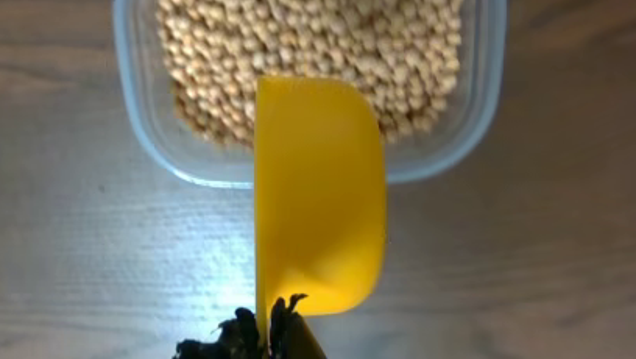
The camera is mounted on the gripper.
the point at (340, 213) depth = 11 centimeters
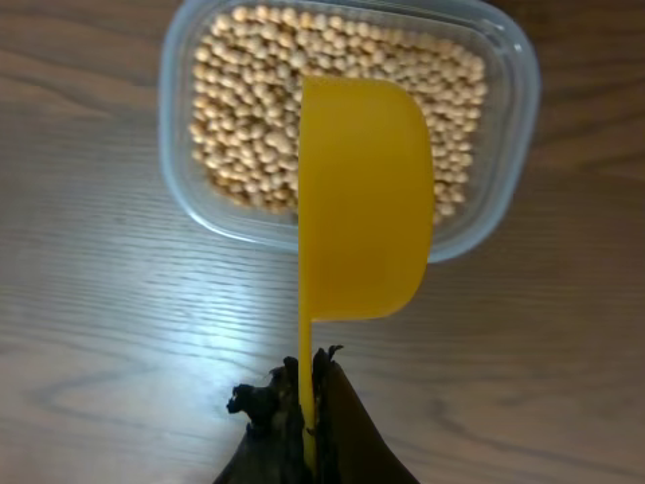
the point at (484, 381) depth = 33 centimeters
